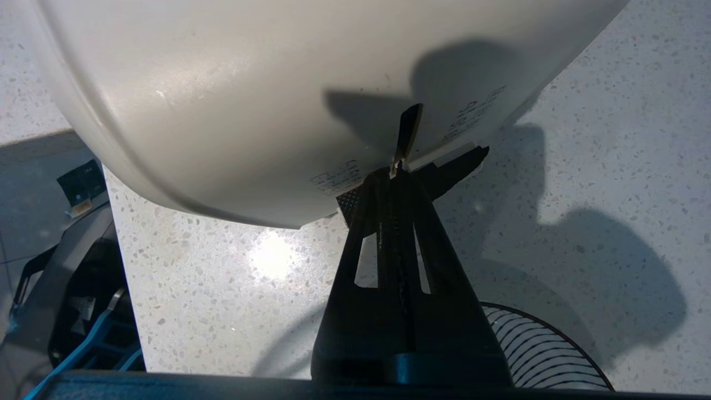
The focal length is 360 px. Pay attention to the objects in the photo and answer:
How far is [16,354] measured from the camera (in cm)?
80.5

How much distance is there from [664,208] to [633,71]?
0.292 feet

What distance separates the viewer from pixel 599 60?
0.740ft

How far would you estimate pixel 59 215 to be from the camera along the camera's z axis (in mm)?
1022

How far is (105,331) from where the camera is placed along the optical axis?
82.1cm

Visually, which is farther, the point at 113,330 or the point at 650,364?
the point at 113,330

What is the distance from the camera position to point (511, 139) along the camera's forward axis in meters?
0.225

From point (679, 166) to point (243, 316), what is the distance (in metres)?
0.290

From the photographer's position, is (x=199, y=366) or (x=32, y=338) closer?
(x=199, y=366)

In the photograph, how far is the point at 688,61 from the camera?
22.4 centimetres

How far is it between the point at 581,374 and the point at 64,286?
1007 millimetres

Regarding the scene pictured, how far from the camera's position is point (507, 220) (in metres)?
0.222

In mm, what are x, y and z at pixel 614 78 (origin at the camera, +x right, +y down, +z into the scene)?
(163, -79, 225)

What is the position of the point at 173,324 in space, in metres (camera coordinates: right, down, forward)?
(-0.117, 0.078, 0.223)

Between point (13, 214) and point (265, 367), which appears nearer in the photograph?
point (265, 367)

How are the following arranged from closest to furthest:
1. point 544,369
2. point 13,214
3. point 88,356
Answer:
point 544,369 → point 88,356 → point 13,214

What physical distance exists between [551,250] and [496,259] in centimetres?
3.5

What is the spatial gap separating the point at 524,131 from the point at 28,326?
109.2 centimetres

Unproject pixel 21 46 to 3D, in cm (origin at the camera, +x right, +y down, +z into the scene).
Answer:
(-21.4, -9.8, 22.3)

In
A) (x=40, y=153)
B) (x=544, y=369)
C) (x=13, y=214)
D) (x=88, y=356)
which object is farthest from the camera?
(x=13, y=214)

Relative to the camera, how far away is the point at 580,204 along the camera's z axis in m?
0.222

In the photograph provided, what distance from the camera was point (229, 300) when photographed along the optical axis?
0.223 meters

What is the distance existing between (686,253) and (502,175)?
0.124 meters
